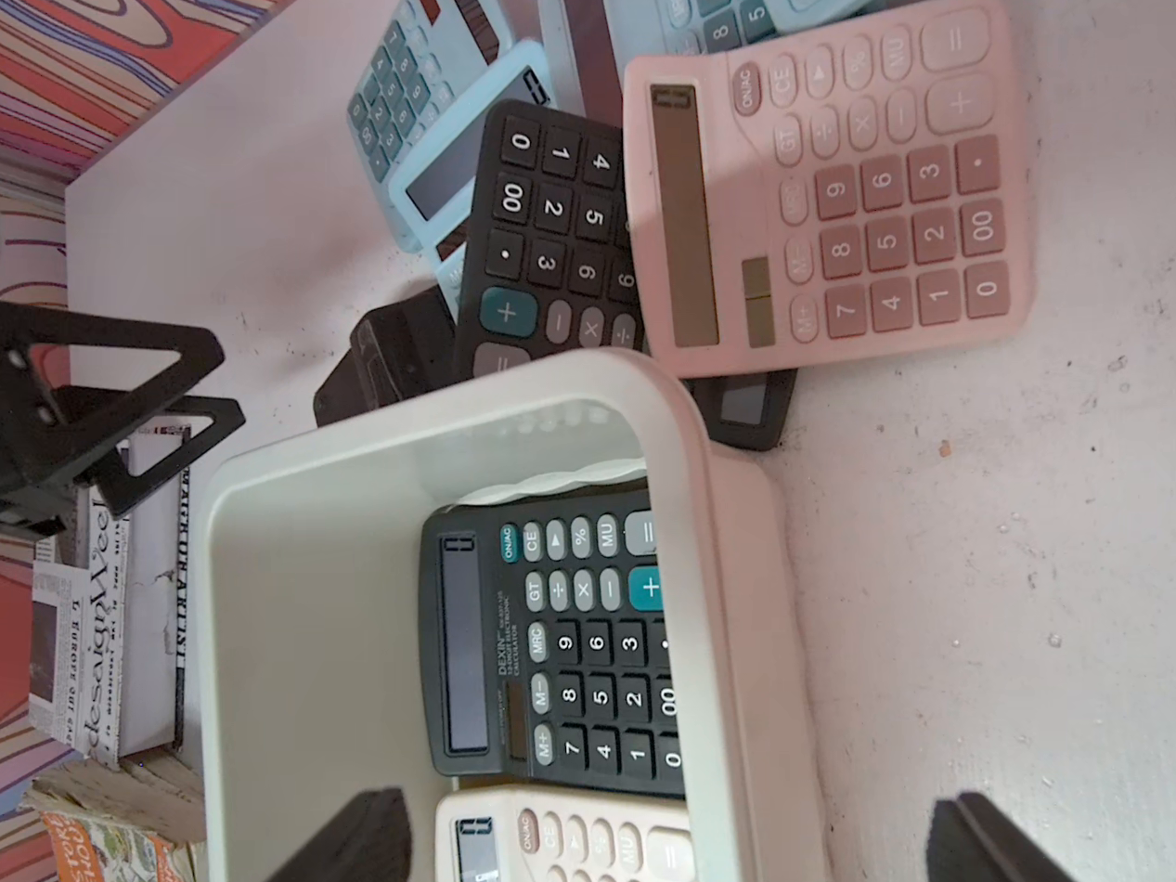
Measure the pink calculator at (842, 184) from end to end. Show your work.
True size ≈ 14.8 cm
Edge pixels: (630, 214), (1025, 160)
Size in the image = sqrt((1025 - 630)^2 + (214 - 160)^2) = 399 px
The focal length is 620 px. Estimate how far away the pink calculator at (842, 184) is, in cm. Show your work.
Distance = focal length * true size / size in the image = 620 * 14.8 / 399 = 23.0 cm
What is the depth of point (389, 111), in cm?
38.9
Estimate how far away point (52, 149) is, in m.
0.633
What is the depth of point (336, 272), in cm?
43.8
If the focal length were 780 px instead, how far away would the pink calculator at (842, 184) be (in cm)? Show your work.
Distance = focal length * true size / size in the image = 780 * 14.8 / 399 = 28.9 cm
